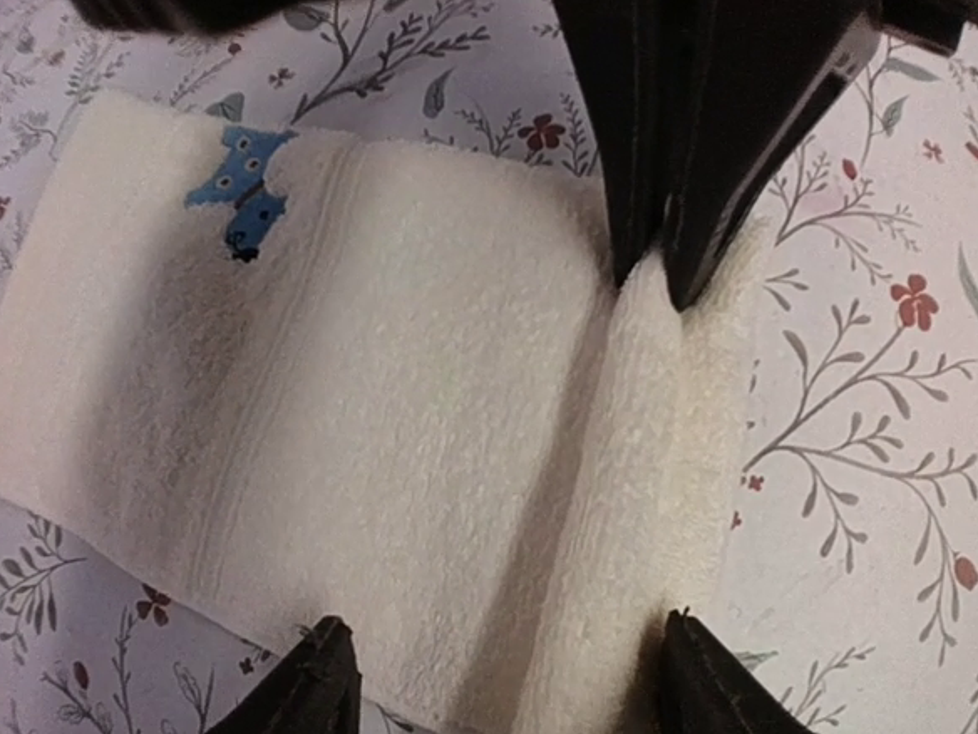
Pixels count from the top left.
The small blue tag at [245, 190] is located 0.136 m from the end effector's fingertips.
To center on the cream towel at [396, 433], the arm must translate left.
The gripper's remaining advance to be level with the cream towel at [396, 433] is 0.042 m.
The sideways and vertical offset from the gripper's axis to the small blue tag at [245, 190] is 0.076 m left and 0.067 m up.
